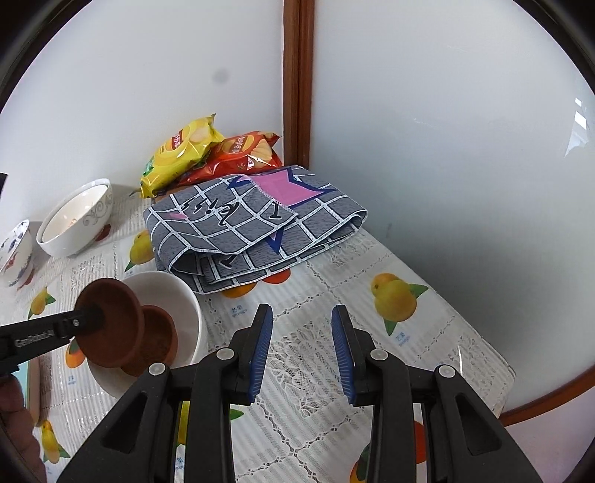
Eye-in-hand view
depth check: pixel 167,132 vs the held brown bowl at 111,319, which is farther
Pixel 167,132.
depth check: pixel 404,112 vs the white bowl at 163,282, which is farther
Pixel 404,112.
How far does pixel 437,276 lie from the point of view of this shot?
37.1 centimetres.
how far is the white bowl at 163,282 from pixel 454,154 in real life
39.9 centimetres.
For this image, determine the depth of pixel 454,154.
26.0 centimetres.
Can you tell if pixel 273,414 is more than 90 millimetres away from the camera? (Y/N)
Y.
